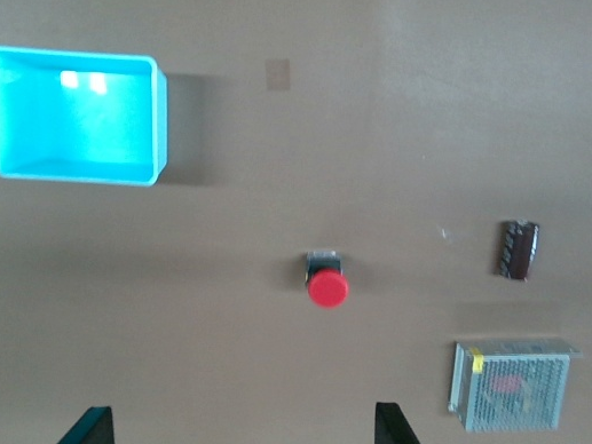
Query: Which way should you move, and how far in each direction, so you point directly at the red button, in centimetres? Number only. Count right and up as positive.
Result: [6.2, 0.0]
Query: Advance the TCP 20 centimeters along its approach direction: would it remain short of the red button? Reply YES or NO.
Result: YES
